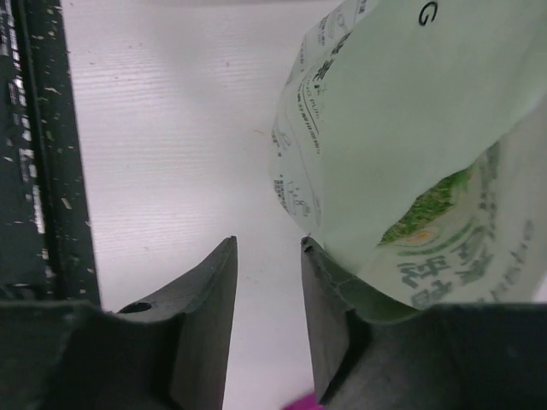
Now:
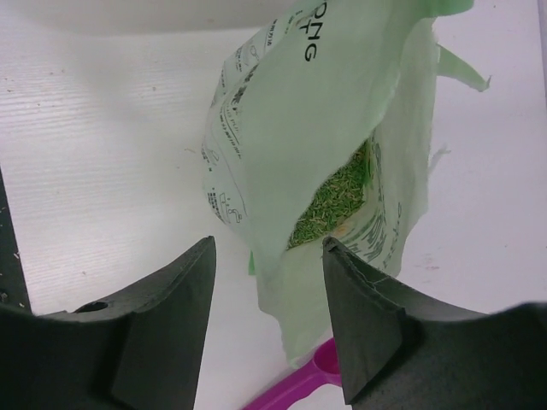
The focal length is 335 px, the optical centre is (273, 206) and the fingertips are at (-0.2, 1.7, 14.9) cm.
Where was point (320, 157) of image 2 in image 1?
[426, 153]
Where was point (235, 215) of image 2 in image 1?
[302, 208]
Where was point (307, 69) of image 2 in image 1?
[420, 37]
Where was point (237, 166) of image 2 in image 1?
[311, 154]
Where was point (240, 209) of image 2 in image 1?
[309, 202]
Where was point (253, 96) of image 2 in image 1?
[342, 71]
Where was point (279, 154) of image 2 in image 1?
[368, 145]
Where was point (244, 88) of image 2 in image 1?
[331, 61]
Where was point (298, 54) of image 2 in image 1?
[408, 17]
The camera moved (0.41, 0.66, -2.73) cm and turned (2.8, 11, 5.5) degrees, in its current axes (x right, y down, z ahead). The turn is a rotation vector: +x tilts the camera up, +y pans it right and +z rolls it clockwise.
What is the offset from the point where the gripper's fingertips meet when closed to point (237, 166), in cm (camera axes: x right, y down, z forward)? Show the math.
Match in image 1: (311, 154)
Lens distortion: small
With the camera's turn undone = (311, 154) rotated by (-2.8, -11, -5.5) degrees = (242, 170)
Parallax in x = 242 - 237 = 5 px, too small to triangulate
Depth ≈ 22.2 cm
Right of the camera = (x - centre x) × depth / focal length = (237 - 273) × 22.2 / 335 = -2.4 cm
Down from the camera = (y - centre y) × depth / focal length = (166 - 206) × 22.2 / 335 = -2.7 cm
From the fingertips = (right, down, depth) - fingertips = (-2.4, -2.7, 22.2) - (-0.2, 1.7, 14.9) = (-2.2, -4.4, 7.3) cm
Between the fingers? no
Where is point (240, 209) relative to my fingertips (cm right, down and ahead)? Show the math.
Match in image 1: (309, 202)
Lens distortion: small
With the camera's turn undone = (309, 202) rotated by (-2.8, -11, -5.5) degrees = (245, 218)
Parallax in y = 218 - 209 = 9 px, too small to triangulate
Depth ≈ 24.2 cm
Right of the camera = (x - centre x) × depth / focal length = (240 - 273) × 24.2 / 335 = -2.4 cm
Down from the camera = (y - centre y) × depth / focal length = (209 - 206) × 24.2 / 335 = 0.2 cm
From the fingertips = (right, down, depth) - fingertips = (-2.4, 0.2, 24.2) - (-0.2, 1.7, 14.9) = (-2.2, -1.5, 9.3) cm
Between the fingers? no
